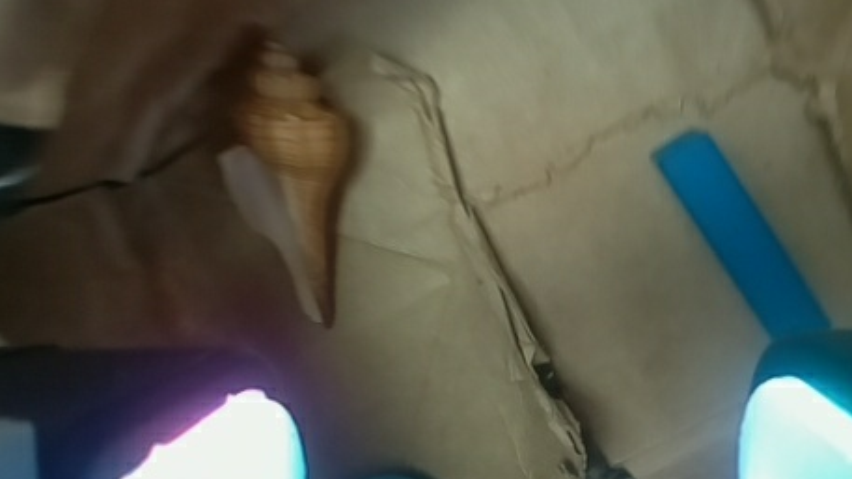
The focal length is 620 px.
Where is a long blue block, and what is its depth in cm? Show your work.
Pixel: (692, 164)
Edge pixels: (716, 256), (767, 222)
Apparent span = √((767 - 716)² + (256 - 222)²) = 61 px
Real span ≈ 1.7 cm
Depth = focal length × real span / apparent span = 620 × 1.7 / 61 = 17.3 cm
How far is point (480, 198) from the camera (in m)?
0.187
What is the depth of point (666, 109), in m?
0.179
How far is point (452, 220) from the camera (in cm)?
18.7
